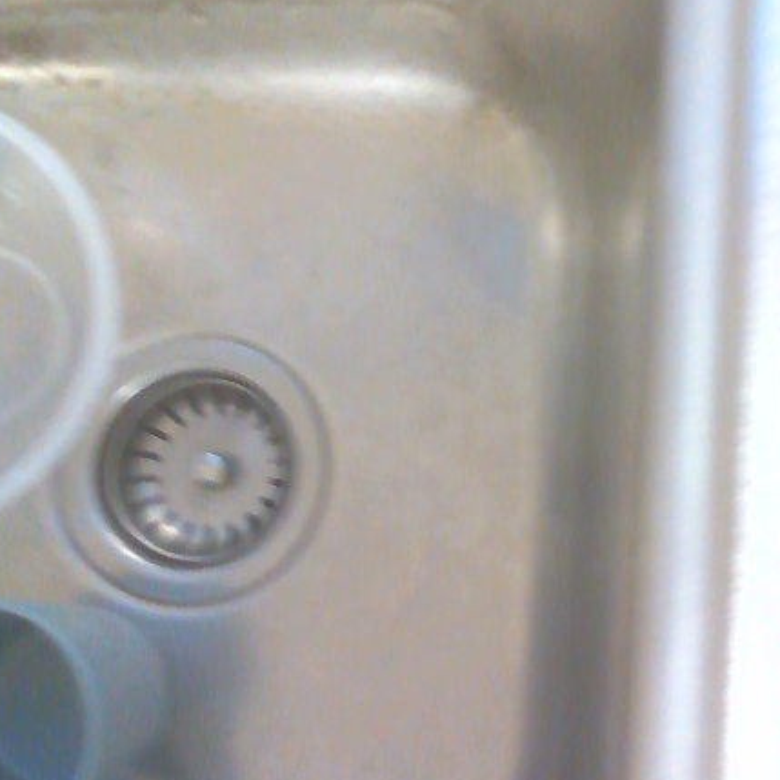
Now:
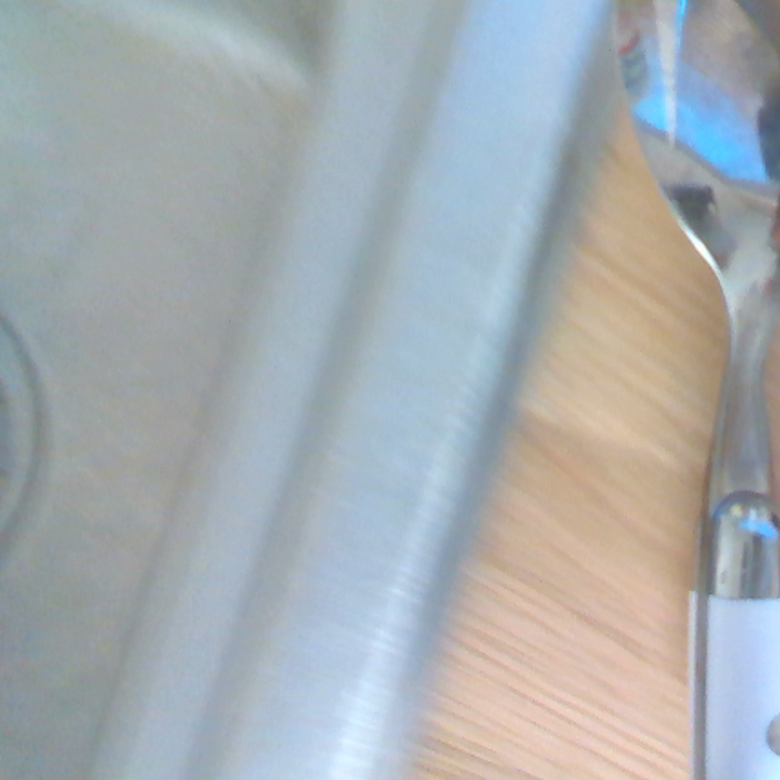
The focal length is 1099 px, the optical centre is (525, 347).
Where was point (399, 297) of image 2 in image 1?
[755, 93]
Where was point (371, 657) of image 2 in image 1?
out of view
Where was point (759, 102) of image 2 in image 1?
out of view
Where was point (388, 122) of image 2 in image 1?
out of view
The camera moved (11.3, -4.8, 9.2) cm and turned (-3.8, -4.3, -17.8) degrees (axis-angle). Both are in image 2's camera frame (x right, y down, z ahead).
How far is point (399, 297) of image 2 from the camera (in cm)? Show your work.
Same point in image 1: (755, 93)
Lens distortion: small
With the camera's turn undone = (755, 93) rotated by (3.8, 4.3, 17.8) degrees = (927, 109)
Disparity in x = 927 - 399 = 528 px
Pixels from centre = 927 - 525 = 402 px
Depth = (focal length × move right - pixels from centre × move ahead) / disparity = (1099 × 11.3 - 402 × 9.2) / 528 = (12418.7 - 3698.4) / 528 = 8720.3 / 528 = 16.5 cm
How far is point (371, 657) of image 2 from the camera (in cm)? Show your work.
Same point in image 1: out of view, so can't triangulate
Estimated depth ≈ 16.7 cm
